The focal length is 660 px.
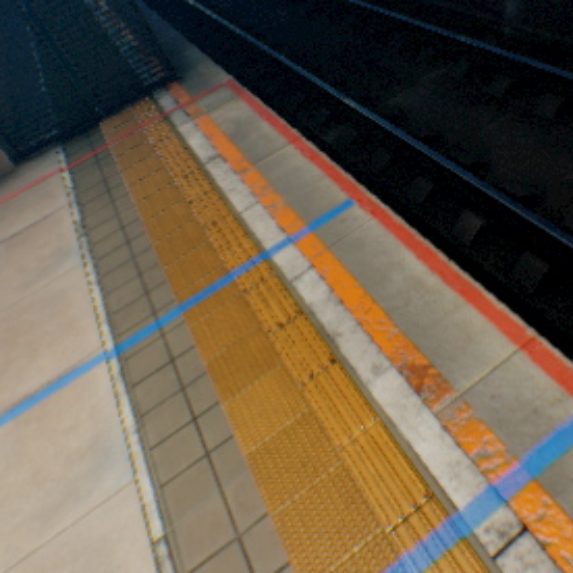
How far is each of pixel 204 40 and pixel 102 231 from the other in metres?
9.31

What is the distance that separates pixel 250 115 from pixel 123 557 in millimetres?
5341

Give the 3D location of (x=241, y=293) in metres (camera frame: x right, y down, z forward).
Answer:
(-0.32, 0.01, 5.75)

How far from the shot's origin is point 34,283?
24.1 ft

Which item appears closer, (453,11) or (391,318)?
(391,318)

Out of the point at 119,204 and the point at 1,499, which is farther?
the point at 119,204

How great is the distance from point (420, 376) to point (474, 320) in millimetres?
530

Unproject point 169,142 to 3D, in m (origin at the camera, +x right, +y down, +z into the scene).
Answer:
(-1.44, -1.88, 8.63)

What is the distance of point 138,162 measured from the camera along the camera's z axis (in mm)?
8549

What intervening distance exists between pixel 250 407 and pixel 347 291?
1.10 m

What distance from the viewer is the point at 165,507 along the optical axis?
4.60 meters

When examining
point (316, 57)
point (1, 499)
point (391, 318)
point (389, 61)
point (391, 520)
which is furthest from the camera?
point (316, 57)

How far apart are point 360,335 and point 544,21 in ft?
21.9

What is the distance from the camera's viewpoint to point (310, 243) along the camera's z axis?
5.86 m

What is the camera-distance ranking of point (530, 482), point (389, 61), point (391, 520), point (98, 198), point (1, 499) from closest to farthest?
point (530, 482) < point (391, 520) < point (1, 499) < point (98, 198) < point (389, 61)

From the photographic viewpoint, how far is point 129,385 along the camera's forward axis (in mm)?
5579

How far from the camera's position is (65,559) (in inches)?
183

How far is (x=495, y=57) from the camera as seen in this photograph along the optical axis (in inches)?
347

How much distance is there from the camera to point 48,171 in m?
9.46

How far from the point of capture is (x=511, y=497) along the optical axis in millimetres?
3556

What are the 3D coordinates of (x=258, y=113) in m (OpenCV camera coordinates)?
(-0.33, -2.19, 8.24)

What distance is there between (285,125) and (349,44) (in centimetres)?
502

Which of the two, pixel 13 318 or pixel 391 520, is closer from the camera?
pixel 391 520
